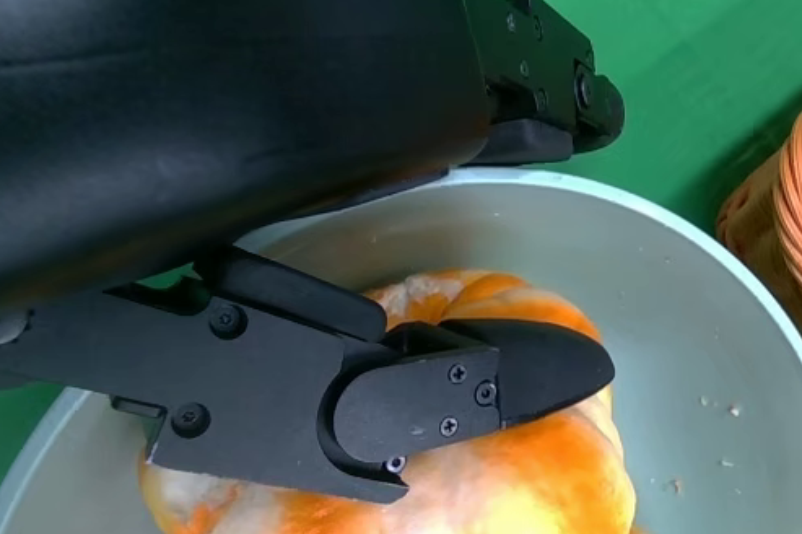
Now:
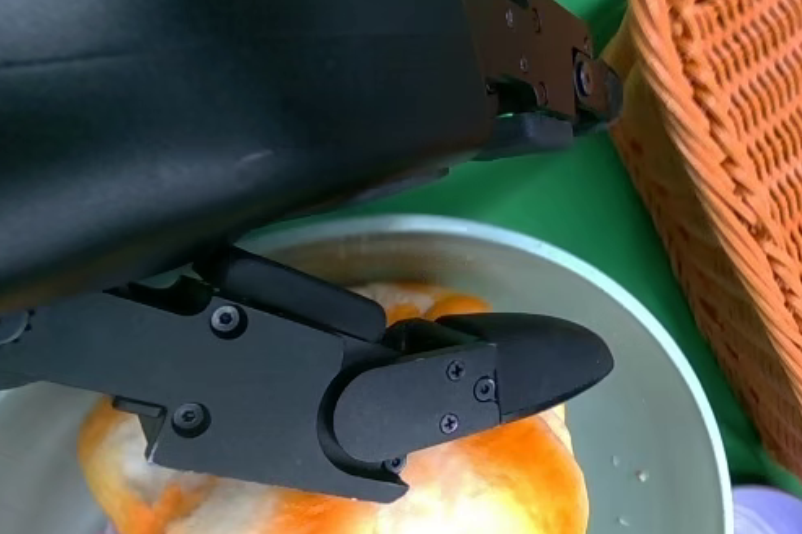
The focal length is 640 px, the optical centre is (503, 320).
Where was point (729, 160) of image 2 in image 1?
out of view
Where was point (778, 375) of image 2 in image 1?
out of view
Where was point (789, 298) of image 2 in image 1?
out of view
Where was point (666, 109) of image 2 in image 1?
out of view
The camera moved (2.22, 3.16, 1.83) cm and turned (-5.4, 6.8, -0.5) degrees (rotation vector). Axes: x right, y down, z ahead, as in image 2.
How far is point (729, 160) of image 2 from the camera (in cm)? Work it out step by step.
Match in image 1: out of view, so can't triangulate
Depth by eye ≈ 17.3 cm
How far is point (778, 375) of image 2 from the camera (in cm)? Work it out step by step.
Match in image 1: out of view, so can't triangulate
Depth by eye ≈ 23.3 cm
